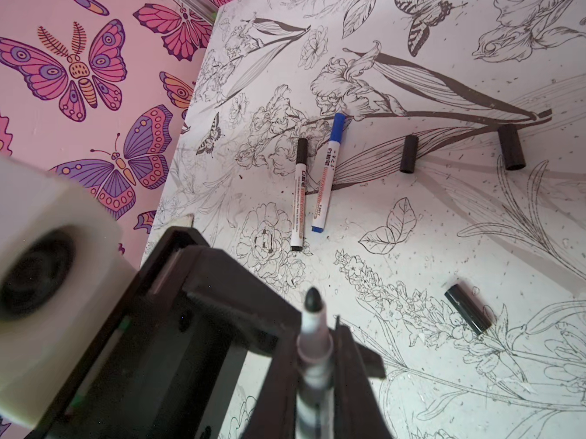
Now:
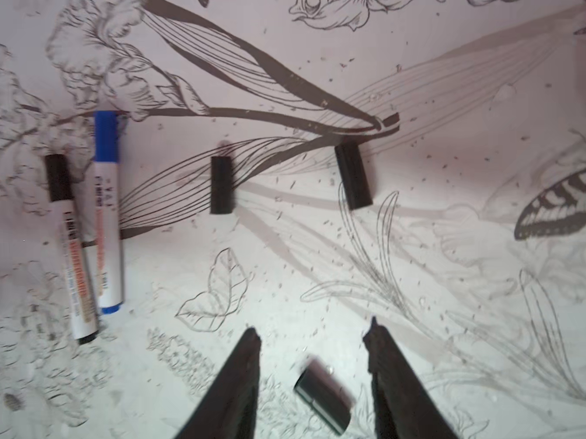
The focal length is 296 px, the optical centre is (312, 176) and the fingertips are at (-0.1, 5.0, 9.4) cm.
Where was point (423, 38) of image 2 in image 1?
[575, 62]
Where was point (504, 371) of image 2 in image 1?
out of view
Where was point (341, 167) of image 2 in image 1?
[502, 144]
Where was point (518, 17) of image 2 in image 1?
out of view
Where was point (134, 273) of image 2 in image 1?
[335, 212]
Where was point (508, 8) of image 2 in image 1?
out of view
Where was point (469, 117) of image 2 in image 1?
out of view
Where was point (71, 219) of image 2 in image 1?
[304, 175]
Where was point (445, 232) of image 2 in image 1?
out of view
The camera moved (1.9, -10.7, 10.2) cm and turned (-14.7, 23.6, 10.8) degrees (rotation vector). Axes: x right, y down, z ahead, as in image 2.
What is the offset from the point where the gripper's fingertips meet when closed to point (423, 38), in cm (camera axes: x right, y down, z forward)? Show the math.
Match in image 1: (575, 62)
Lens distortion: small
Corrected for the turn = (575, 62) rotated by (14.7, -23.6, -10.8) degrees = (401, -33)
Disparity in y = -33 − 38 = -71 px
Pixels from centre = -33 − 176 = -209 px
Depth = (focal length × move down − pixels from centre × move ahead) / disparity = (296 × (-10.7) − (-209) × 10.2) / (-71) = (-3167.2 − (-2131.8)) / (-71) = -1035.4 / (-71) = 14.6 cm
Right of the camera ≈ 5.5 cm
Down from the camera ≈ -6.4 cm
From the fingertips = (right, down, depth) − fingertips = (5.5, -6.4, 14.6) − (-0.1, 5.0, 9.4) = (5.6, -11.4, 5.2) cm
If I closed now, would that point be between the fingertips? no
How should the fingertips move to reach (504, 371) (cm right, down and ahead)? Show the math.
Match in image 1: out of view, so can't triangulate
Estimated depth ≈ 15.1 cm
Right of the camera ≈ 9.8 cm
Down from the camera ≈ 9.4 cm
From the fingertips = (right, down, depth) − fingertips = (9.8, 9.4, 15.1) − (-0.1, 5.0, 9.4) = (9.9, 4.4, 5.7) cm
If I closed now, would that point be between the fingertips? no
